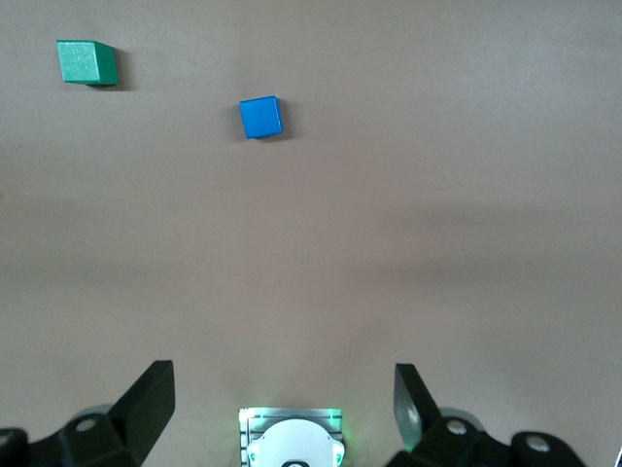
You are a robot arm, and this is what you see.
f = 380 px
Q: Estimate how far from the lens the point at [371, 266] is.
A: 62.4 centimeters
Q: How far from the camera would you say the blue cube at [259, 117] is?
A: 50.6 centimeters
Q: How far does the camera sit from the point at [510, 53]?
A: 53.1 centimeters
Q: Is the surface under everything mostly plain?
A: Yes, it is a mostly plain surface.
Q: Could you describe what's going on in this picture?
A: Two small blocks, one teal green and one bright blue, sit apart on a plain greyish-beige surface. Two black gripper fingers reach in from the bottom corners, with a white, rounded part in a metallic frame between them. Neither block is being held.
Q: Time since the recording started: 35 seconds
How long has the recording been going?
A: 35 seconds
Q: How far is the point at [588, 246] from me, looking through this camera?
A: 61.9 centimeters
